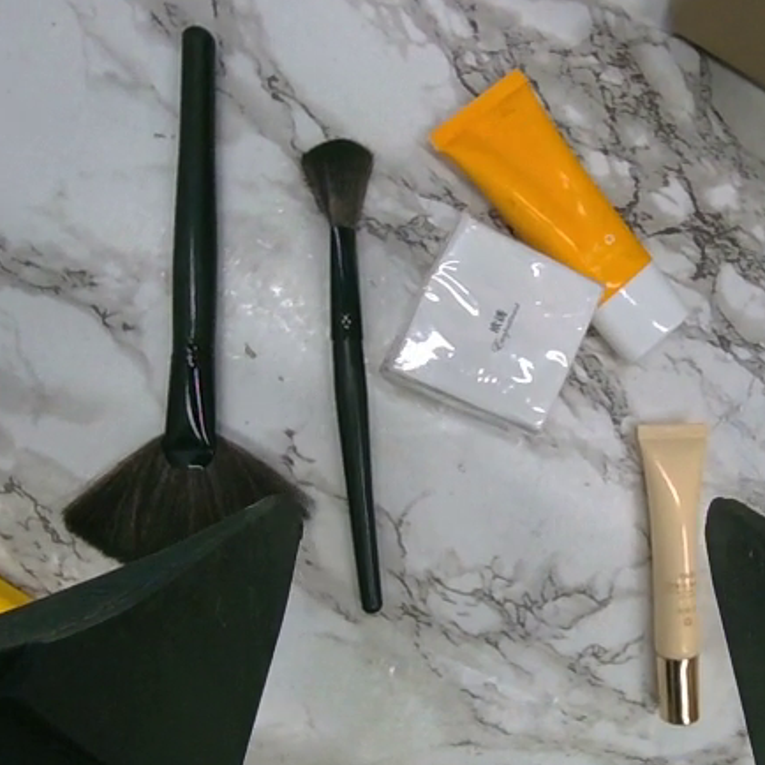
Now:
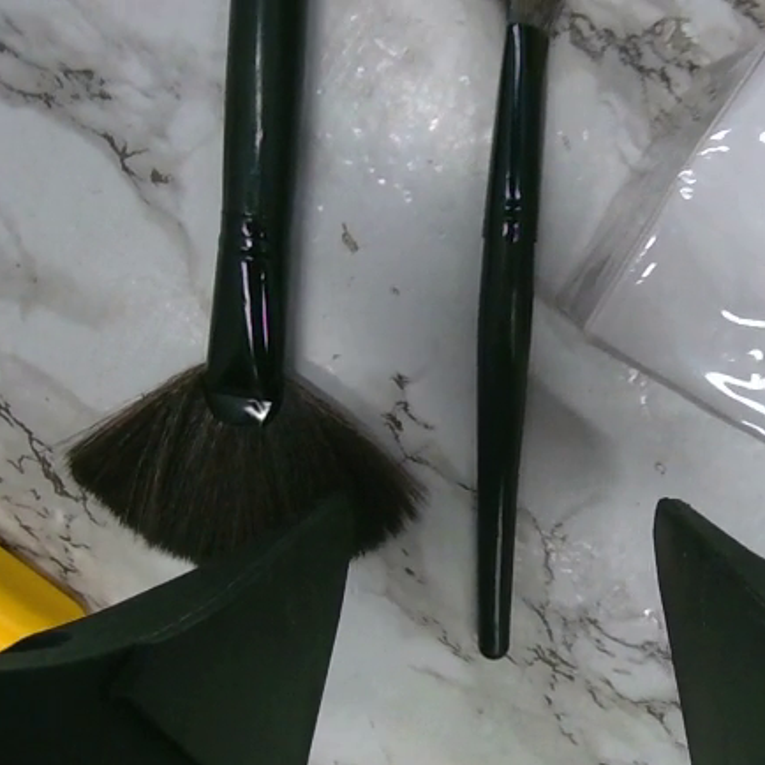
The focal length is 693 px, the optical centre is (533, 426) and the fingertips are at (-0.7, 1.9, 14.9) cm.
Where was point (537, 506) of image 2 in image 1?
[388, 503]
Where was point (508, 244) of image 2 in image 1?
[347, 341]
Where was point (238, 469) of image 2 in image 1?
[190, 499]
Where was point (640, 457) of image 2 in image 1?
[448, 462]
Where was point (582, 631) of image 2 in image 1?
[431, 588]
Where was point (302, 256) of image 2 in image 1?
[222, 363]
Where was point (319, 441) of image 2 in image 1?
[243, 474]
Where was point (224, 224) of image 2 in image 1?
[174, 347]
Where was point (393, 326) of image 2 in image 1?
[282, 400]
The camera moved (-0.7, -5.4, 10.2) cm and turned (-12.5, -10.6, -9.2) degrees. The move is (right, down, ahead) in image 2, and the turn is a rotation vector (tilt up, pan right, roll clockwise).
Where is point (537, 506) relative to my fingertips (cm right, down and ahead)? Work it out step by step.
Match in image 1: (388, 503)
Lens distortion: small
Corrected for the turn = (388, 503) rotated by (12.5, 10.6, 9.2) degrees = (520, 338)
Disparity in y = 338 − 506 = -168 px
Pixels from centre = 338 − 426 = -88 px
Depth = (focal length × move down − pixels from centre × move ahead) / disparity = (693 × (-5.4) − (-88) × 10.2) / (-168) = (-3742.2 − (-897.6)) / (-168) = -2844.6 / (-168) = 16.9 cm
Right of the camera = (x − centre x) × depth / focal length = (537 − 533) × 16.9 / 693 = 0.1 cm
Down from the camera = (y − centre y) × depth / focal length = (506 − 426) × 16.9 / 693 = 2.0 cm
From the fingertips = (right, down, depth) − fingertips = (0.1, 2.0, 16.9) − (-0.7, 1.9, 14.9) = (0.8, 0.1, 2.0) cm
Between the fingers? maybe
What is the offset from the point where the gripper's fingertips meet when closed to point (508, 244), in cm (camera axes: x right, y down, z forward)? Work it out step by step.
Match in image 1: (347, 341)
Lens distortion: small
Corrected for the turn = (347, 341) rotated by (12.5, 10.6, 9.2) degrees = (501, 166)
Disparity in y = 166 − 244 = -78 px
Pixels from centre = 166 − 426 = -260 px
Depth = (focal length × move down − pixels from centre × move ahead) / disparity = (693 × (-5.4) − (-260) × 10.2) / (-78) = (-3742.2 − (-2652)) / (-78) = -1090.2 / (-78) = 14.0 cm
Right of the camera = (x − centre x) × depth / focal length = (508 − 533) × 14.0 / 693 = -0.5 cm
Down from the camera = (y − centre y) × depth / focal length = (244 − 426) × 14.0 / 693 = -3.7 cm
From the fingertips = (right, down, depth) − fingertips = (-0.5, -3.7, 14.0) − (-0.7, 1.9, 14.9) = (0.2, -5.6, -0.9) cm
Between the fingers? no
